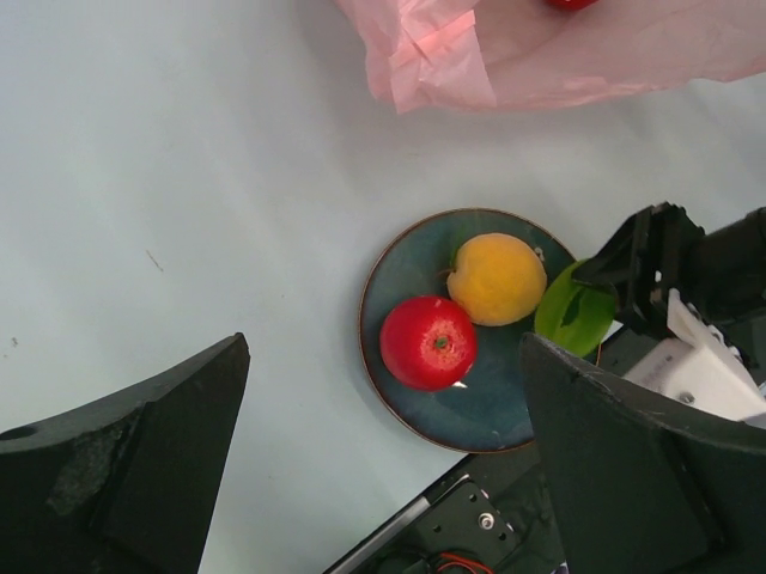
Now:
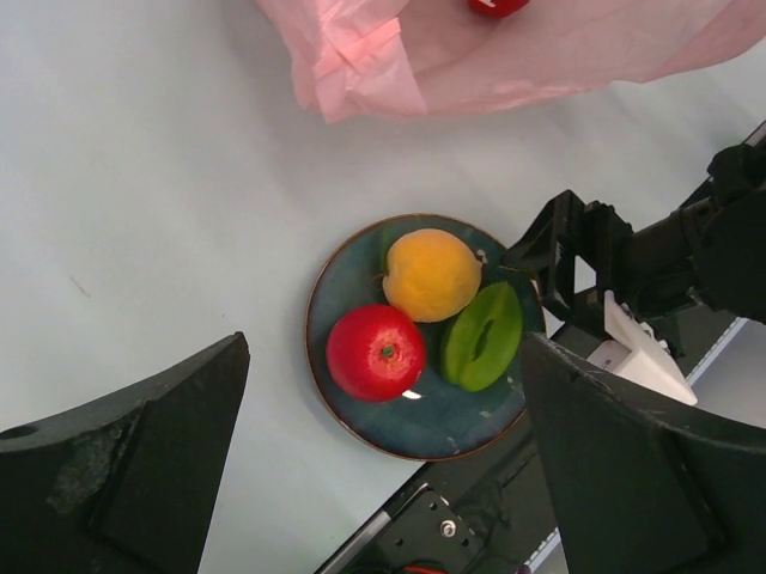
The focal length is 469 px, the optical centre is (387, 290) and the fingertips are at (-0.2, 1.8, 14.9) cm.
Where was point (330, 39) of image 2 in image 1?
[408, 30]
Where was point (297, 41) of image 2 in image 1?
[372, 32]
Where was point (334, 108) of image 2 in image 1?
[406, 98]
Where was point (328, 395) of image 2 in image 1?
[378, 381]
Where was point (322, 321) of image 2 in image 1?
[377, 308]
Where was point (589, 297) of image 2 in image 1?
[653, 295]
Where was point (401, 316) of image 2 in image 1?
[460, 312]
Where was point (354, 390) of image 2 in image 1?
[405, 377]
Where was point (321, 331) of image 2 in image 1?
[376, 318]
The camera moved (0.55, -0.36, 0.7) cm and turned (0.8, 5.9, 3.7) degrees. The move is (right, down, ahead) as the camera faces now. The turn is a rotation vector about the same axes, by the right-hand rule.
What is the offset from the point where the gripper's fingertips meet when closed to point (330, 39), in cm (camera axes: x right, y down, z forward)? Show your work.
Match in image 1: (408, 30)
Lens distortion: small
With the camera's turn undone = (408, 30) rotated by (-0.8, -5.9, -3.7) degrees = (343, 39)
Disparity in x = 343 - 330 = 13 px
Pixels from centre = 343 - 387 = -44 px
Depth = (focal length * move right - pixels from centre * move ahead) / disparity = (469 * 0.55 - (-44) * 0.7) / 13 = (257.95 - (-30.8)) / 13 = 288.75 / 13 = 22.2 cm
Right of the camera = (x - centre x) * depth / focal length = (330 - 387) * 22.2 / 469 = -2.7 cm
Down from the camera = (y - centre y) * depth / focal length = (39 - 290) * 22.2 / 469 = -11.9 cm
From the fingertips = (right, down, depth) - fingertips = (-2.7, -11.9, 22.2) - (-0.2, 1.8, 14.9) = (-2.5, -13.7, 7.3) cm
Between the fingers? no
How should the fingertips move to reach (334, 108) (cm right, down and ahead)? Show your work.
Match in image 1: (406, 98)
Lens distortion: small
With the camera's turn undone = (406, 98) rotated by (-0.8, -5.9, -3.7) degrees = (346, 106)
Disparity in x = 346 - 334 = 12 px
Pixels from centre = 346 - 387 = -41 px
Depth = (focal length * move right - pixels from centre * move ahead) / disparity = (469 * 0.55 - (-41) * 0.7) / 12 = (257.95 - (-28.7)) / 12 = 286.65 / 12 = 23.9 cm
Right of the camera = (x - centre x) * depth / focal length = (334 - 387) * 23.9 / 469 = -2.7 cm
Down from the camera = (y - centre y) * depth / focal length = (108 - 290) * 23.9 / 469 = -9.3 cm
From the fingertips = (right, down, depth) - fingertips = (-2.7, -9.3, 23.9) - (-0.2, 1.8, 14.9) = (-2.5, -11.1, 9.0) cm
Between the fingers? no
